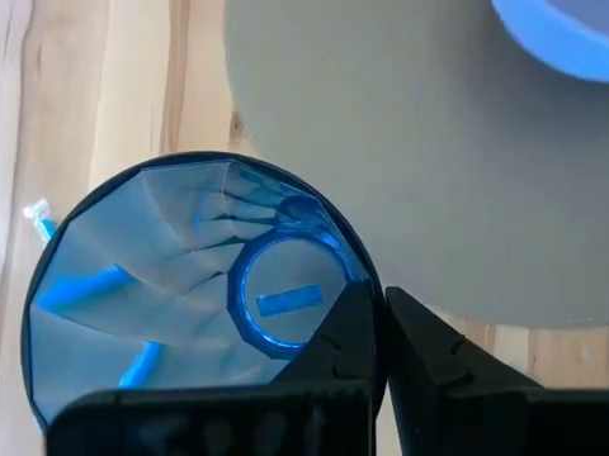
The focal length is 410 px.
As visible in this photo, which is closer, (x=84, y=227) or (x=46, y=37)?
(x=84, y=227)

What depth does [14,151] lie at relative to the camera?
27.9 centimetres

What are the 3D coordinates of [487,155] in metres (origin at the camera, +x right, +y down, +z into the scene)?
(0.105, -0.042, 0.226)

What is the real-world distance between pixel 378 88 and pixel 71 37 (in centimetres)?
20.4

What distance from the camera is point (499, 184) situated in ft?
0.731

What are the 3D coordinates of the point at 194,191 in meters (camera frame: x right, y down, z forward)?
(-0.031, -0.010, 0.121)

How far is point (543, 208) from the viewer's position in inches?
8.54

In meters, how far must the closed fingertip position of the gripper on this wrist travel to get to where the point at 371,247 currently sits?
0.124

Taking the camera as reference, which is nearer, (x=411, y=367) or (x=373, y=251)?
(x=411, y=367)

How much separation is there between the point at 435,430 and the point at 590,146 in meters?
0.224

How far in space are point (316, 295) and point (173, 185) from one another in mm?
52

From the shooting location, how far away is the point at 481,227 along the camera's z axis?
222 millimetres

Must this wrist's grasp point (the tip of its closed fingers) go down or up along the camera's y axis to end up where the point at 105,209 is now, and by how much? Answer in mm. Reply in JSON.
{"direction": "up", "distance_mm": 25}

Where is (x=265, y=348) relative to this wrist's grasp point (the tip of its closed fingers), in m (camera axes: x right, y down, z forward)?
(-0.032, 0.015, 0.013)

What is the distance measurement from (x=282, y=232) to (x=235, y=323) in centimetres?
3.0

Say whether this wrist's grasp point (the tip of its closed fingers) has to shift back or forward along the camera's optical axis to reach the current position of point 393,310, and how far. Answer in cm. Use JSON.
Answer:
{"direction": "back", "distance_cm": 2.1}

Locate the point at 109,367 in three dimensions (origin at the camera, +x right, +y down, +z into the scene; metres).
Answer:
(-0.054, 0.039, 0.119)

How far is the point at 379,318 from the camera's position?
0.089m

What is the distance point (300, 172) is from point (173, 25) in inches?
5.11

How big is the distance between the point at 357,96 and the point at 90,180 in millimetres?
172

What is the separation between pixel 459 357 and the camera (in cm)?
6.5

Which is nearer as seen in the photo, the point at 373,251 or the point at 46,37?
the point at 373,251

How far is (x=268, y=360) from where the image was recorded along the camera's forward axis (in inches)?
4.71

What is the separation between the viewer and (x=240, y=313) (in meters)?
0.124

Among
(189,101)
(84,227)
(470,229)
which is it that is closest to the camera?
(84,227)

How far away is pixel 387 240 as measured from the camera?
0.230 m

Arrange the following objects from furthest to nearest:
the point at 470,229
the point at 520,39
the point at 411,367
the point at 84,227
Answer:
the point at 470,229 > the point at 520,39 > the point at 84,227 > the point at 411,367
